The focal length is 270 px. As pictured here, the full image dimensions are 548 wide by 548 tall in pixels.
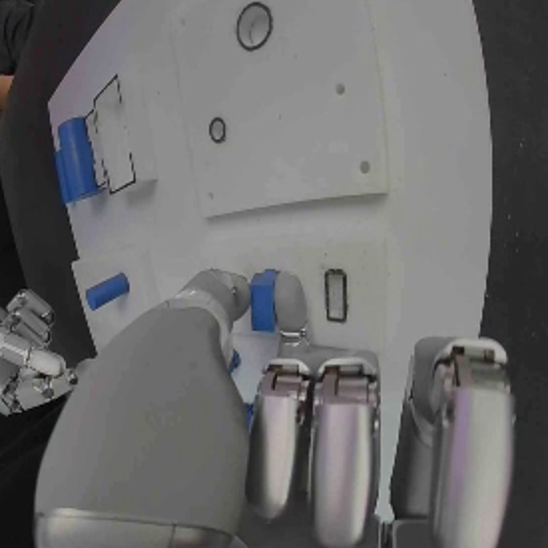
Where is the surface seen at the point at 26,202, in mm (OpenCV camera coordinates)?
(-439, -126, 359)

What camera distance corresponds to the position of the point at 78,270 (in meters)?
0.268

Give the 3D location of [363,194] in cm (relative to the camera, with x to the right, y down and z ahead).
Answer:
(4.3, -3.2, 12.8)

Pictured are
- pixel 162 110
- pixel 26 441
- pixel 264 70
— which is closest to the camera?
pixel 264 70

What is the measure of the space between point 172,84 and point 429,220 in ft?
0.570

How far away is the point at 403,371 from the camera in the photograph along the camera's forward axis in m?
0.142

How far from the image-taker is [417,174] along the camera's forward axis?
11.9 centimetres

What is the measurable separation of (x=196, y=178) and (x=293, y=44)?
8.8 centimetres

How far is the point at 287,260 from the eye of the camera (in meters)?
0.155

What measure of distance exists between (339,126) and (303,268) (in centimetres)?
6.2

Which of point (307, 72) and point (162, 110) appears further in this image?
point (162, 110)

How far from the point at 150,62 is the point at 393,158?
0.176 m

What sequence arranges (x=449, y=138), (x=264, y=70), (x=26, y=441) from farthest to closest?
1. (x=26, y=441)
2. (x=264, y=70)
3. (x=449, y=138)

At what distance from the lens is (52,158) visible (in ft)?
0.918

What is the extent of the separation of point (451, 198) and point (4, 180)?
2.485 ft

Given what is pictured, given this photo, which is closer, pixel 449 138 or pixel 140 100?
pixel 449 138

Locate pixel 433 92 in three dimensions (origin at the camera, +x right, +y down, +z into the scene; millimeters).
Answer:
(74, -68, 106)

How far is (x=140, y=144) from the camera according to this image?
182 mm

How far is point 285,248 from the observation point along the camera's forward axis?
0.153 m

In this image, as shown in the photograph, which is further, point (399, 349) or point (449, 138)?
point (399, 349)

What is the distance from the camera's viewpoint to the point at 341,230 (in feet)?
0.470

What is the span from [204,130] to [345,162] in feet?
0.285

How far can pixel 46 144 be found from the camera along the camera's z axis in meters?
0.282
